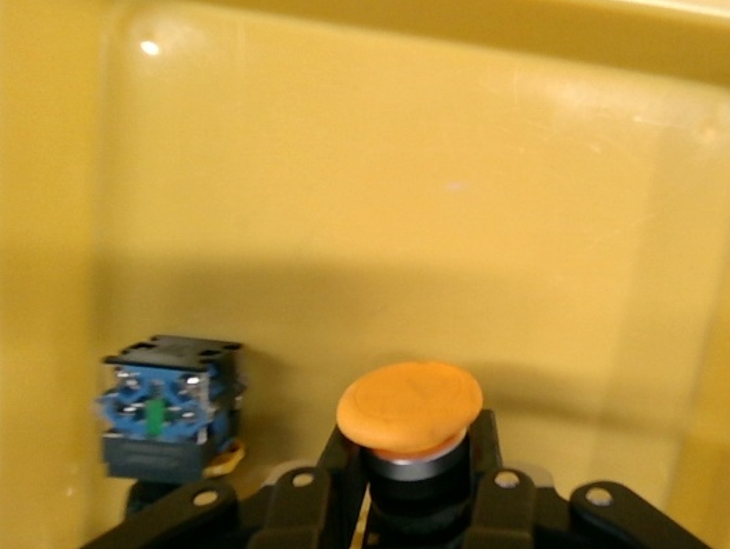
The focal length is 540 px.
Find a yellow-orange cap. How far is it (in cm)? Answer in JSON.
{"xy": [405, 407], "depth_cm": 14.0}
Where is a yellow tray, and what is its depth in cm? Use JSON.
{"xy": [570, 173], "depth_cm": 17.7}
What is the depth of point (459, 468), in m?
0.139
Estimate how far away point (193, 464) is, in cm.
16.7
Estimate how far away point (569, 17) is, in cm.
15.2
